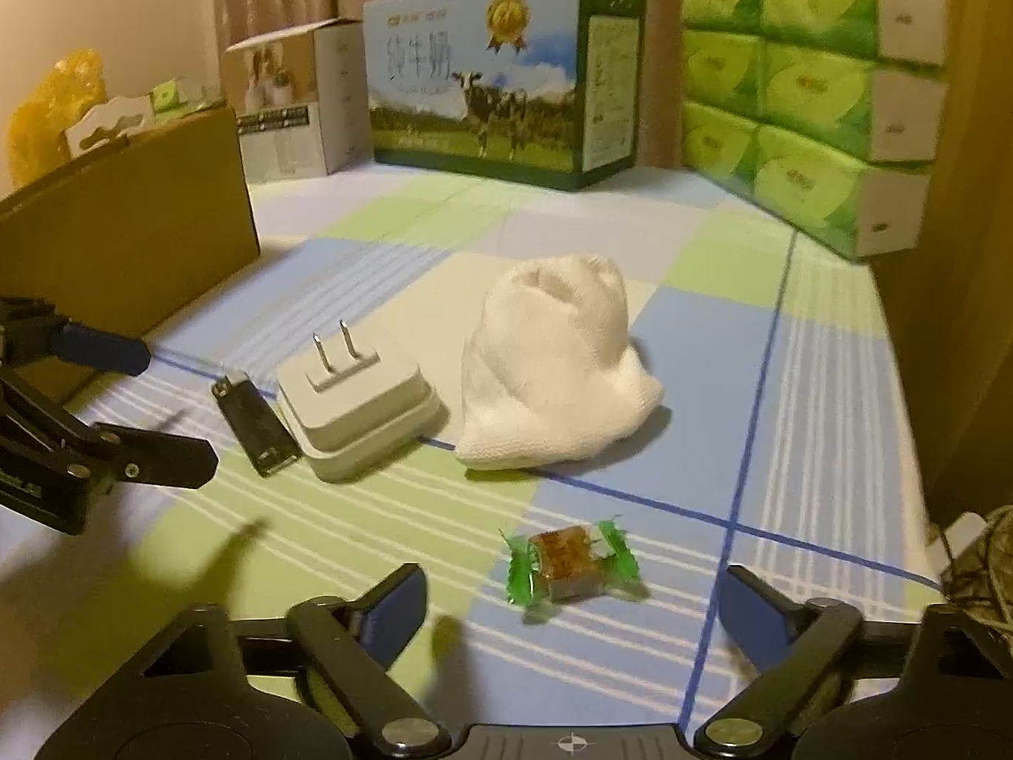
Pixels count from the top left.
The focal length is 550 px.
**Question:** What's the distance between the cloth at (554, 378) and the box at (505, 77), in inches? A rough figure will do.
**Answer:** ~14 in

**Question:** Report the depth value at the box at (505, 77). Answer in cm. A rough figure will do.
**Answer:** Around 42 cm.

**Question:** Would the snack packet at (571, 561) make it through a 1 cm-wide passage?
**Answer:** No

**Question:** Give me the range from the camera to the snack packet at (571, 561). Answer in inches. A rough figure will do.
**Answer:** That's 7 in.

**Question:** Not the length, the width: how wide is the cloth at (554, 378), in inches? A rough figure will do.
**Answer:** That'd be about 3 in.

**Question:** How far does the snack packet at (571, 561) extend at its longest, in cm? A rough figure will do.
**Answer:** Around 4 cm long.

